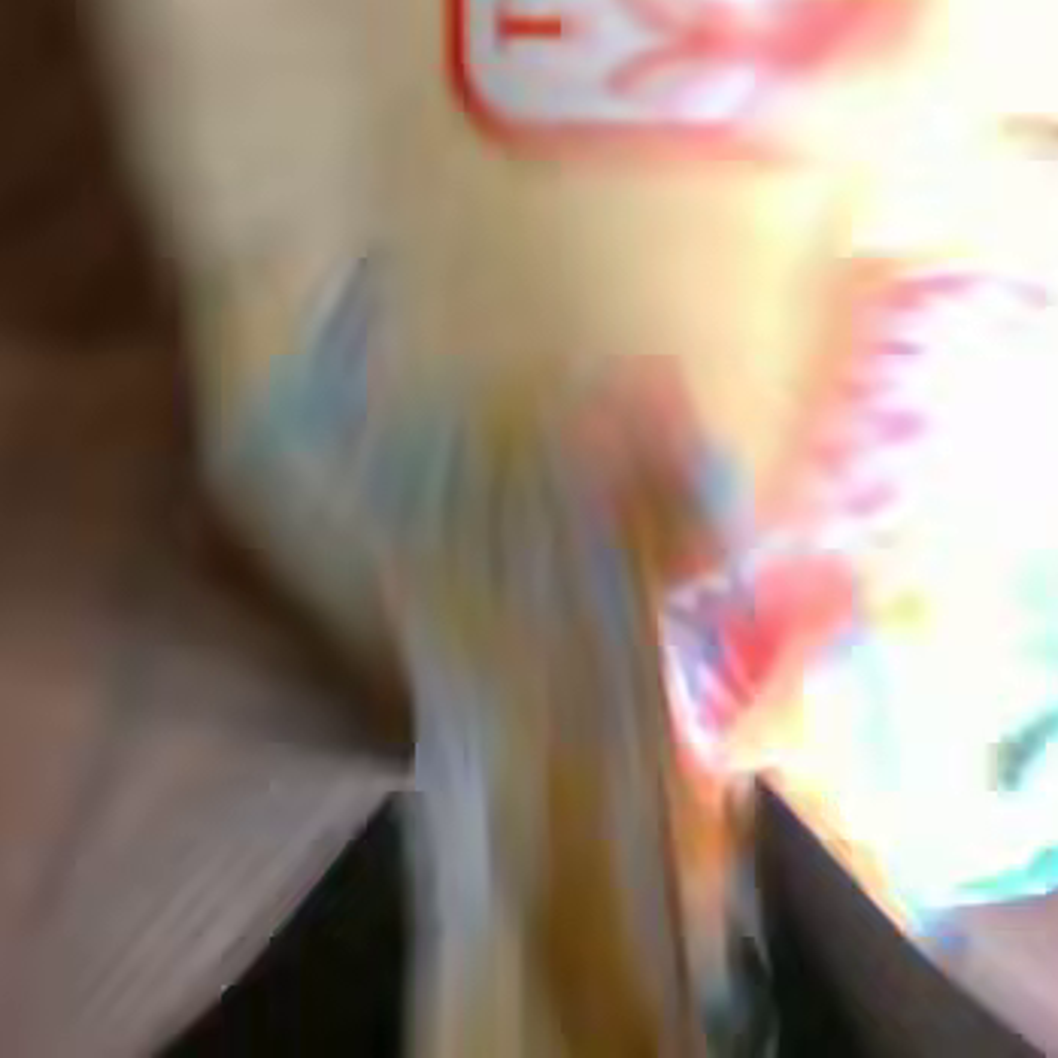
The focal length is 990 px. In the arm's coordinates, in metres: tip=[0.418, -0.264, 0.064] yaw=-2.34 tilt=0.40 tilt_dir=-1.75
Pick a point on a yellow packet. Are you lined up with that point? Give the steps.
Yellow packet: pixel (504, 365)
Spot straight below the gripper: (395, 612)
Gap right in the picture ≈ 0.022 m
Gap up in the picture ≈ 0.042 m
Picture right, in the arm's axes = (cos(yaw), sin(yaw)) = (cos(-2.34), sin(-2.34)) = (-0.696, -0.718)
Picture up, in the arm's axes = (-sin(yaw), cos(yaw)) = (0.718, -0.696)
Move = gap right × picture right + gap up × picture up = 0.022 × (-0.696, -0.718) + 0.042 × (0.718, -0.696) = (0.015, -0.045) m
New position = tip + move = (0.418, -0.264) + (0.015, -0.045) = (0.433, -0.309) m
Distance to move = √(0.015² + (-0.045)²) = 0.047 m
Lined up (within 0.02 m)? 0.047 ≥ 0.02, so no
